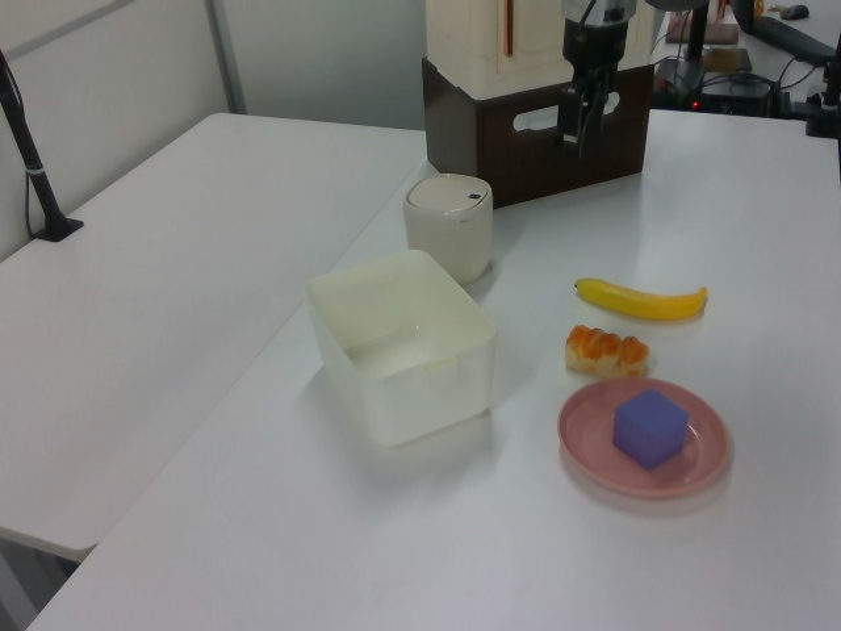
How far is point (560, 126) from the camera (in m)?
1.01
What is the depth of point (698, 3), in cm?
80.7
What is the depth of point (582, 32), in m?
0.95
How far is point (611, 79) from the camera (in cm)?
106.1
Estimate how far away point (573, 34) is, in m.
0.95
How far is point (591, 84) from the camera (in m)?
0.99
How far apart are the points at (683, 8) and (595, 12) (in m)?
0.12
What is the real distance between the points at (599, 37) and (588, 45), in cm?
1.7
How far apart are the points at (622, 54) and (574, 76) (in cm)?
6.1
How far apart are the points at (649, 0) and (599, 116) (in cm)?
26.3
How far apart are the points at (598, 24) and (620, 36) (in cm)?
3.4
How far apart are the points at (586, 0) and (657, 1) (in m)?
0.11
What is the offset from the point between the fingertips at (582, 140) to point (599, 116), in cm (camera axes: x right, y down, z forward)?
2.4, -3.3, 0.3
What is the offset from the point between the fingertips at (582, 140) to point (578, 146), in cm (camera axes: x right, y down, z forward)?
-1.3, 1.7, -3.7
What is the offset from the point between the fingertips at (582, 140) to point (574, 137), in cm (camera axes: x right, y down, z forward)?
-2.0, 0.8, -5.1
